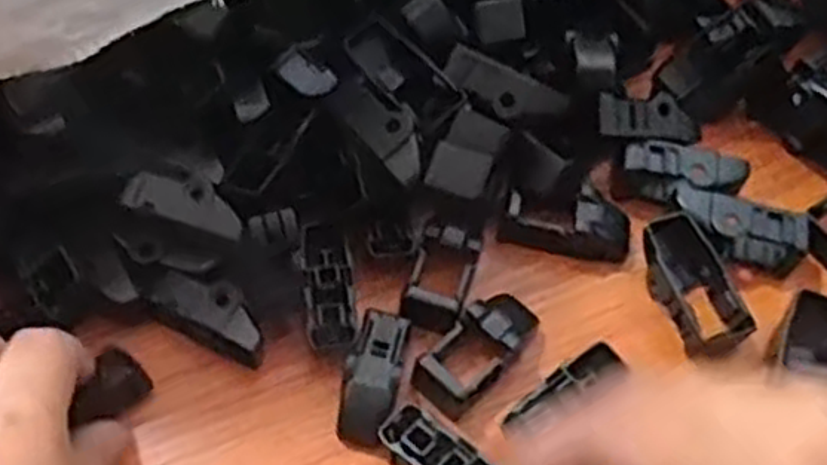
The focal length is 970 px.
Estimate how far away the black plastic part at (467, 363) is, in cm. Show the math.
Opposite edges: (521, 302), (428, 399)
Actual size ≈ 4.7 cm
Apparent size = √((521 − 428)² + (399 − 302)²) = 134 px
Depth = focal length × actual size / apparent size = 970 × 4.7 / 134 = 34.0 cm
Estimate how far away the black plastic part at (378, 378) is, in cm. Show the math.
Opposite edges: (388, 313), (353, 445)
Actual size ≈ 4.6 cm
Apparent size = √((388 − 353)² + (445 − 313)²) = 137 px
Depth = focal length × actual size / apparent size = 970 × 4.6 / 137 = 32.6 cm
